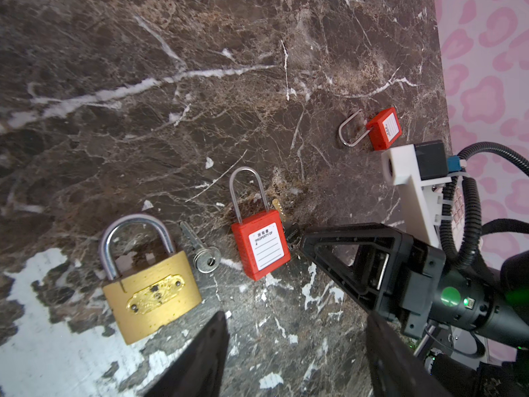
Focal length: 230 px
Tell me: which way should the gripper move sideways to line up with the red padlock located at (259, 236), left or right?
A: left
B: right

A

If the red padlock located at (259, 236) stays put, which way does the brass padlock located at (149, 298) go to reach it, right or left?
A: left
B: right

B

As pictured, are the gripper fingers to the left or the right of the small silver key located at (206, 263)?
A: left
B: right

B

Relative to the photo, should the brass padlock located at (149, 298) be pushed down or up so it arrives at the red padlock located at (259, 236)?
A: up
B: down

A

